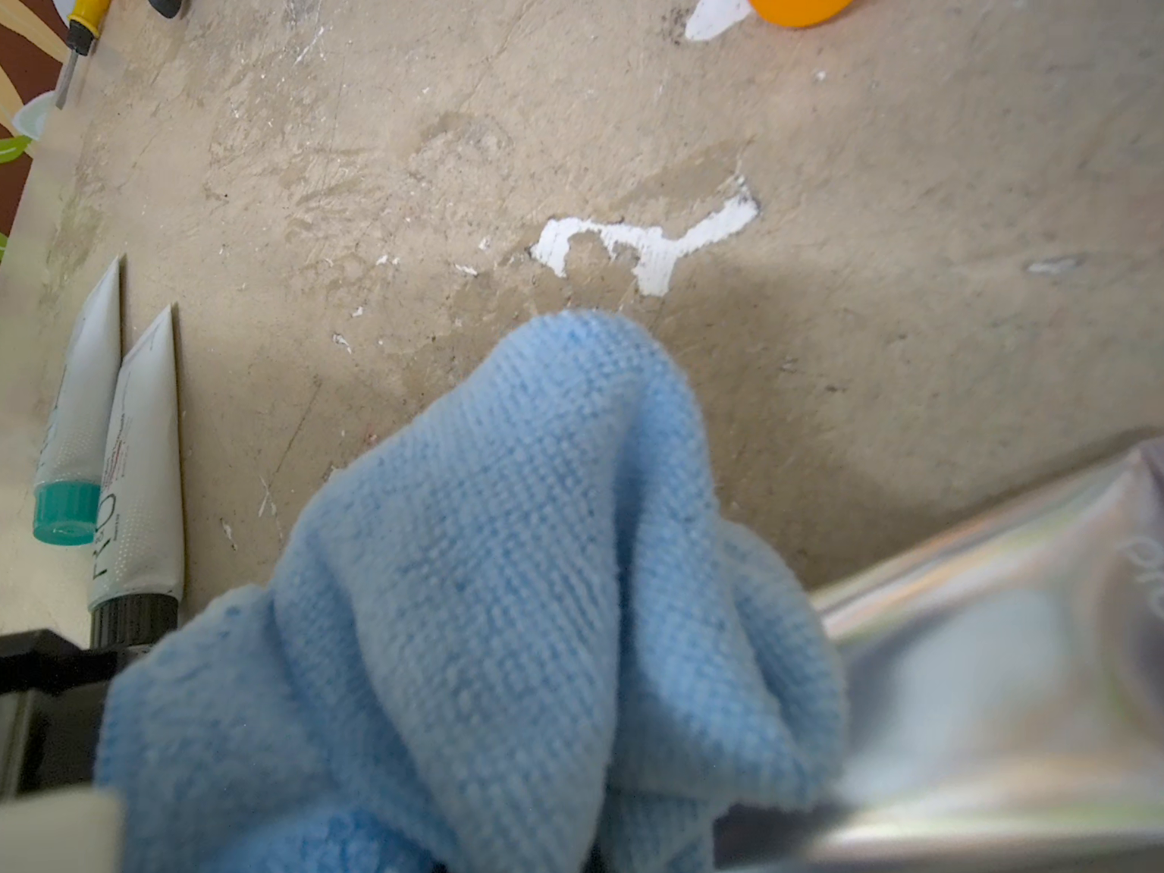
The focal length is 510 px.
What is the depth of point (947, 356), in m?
0.103
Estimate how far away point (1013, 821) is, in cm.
8.8
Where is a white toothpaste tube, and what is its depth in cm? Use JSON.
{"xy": [138, 573], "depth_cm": 20.0}
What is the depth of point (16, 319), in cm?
39.0
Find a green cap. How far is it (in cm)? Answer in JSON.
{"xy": [67, 500], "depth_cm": 23.6}
